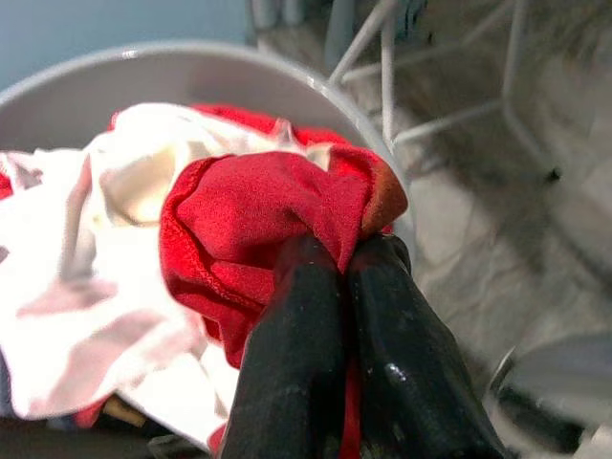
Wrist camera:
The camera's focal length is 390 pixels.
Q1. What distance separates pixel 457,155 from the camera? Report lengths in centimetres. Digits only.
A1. 101.9

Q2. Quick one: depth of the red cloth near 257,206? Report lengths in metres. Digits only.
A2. 0.097

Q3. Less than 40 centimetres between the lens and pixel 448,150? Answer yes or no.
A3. No.

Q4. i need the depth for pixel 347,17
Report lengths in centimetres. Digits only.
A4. 96.5

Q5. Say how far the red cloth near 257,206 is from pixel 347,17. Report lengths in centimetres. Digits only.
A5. 101.9

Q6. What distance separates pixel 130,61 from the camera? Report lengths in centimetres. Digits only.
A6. 31.8

